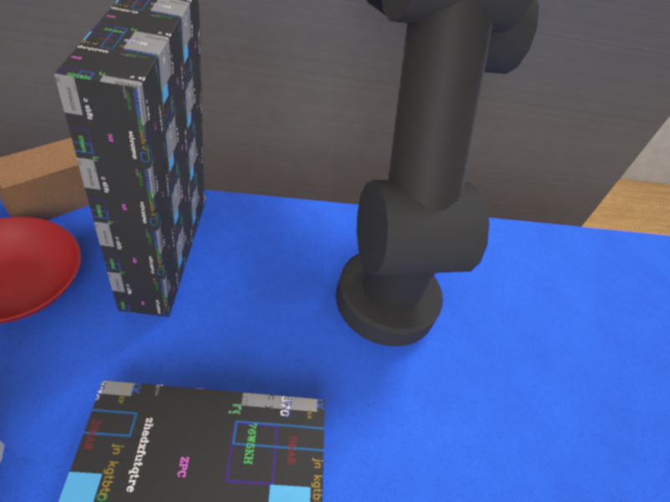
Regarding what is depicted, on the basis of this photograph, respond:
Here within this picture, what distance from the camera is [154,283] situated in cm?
47.5

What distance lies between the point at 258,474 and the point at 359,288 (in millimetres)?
228

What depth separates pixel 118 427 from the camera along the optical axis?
0.402 metres

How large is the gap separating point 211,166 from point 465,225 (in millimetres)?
707

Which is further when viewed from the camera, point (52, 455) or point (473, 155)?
point (473, 155)

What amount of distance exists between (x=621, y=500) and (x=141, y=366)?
0.496 m

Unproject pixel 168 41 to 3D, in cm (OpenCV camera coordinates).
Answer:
(-12.9, -16.3, 37.1)

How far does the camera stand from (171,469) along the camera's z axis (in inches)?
15.25

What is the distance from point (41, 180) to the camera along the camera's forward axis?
1.762 feet

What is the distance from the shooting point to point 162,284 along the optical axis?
476 mm

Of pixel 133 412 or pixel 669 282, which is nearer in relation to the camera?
pixel 133 412

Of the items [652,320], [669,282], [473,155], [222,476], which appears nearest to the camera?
[222,476]

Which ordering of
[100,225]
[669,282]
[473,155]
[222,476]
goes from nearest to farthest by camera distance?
[222,476]
[100,225]
[669,282]
[473,155]

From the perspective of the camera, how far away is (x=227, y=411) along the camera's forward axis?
1.401 feet

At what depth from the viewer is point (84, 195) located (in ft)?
1.932

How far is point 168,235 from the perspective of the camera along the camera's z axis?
46.2 cm

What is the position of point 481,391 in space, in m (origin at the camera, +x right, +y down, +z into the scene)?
(0.161, 0.155, 0.528)

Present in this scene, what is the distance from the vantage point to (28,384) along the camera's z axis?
44.6cm

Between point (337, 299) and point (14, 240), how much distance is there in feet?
1.204

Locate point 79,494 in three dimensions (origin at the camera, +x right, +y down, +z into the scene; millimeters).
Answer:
(-194, 186, 364)

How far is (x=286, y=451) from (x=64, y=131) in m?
0.824

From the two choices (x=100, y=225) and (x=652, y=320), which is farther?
(x=652, y=320)

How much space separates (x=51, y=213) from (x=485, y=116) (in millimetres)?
784
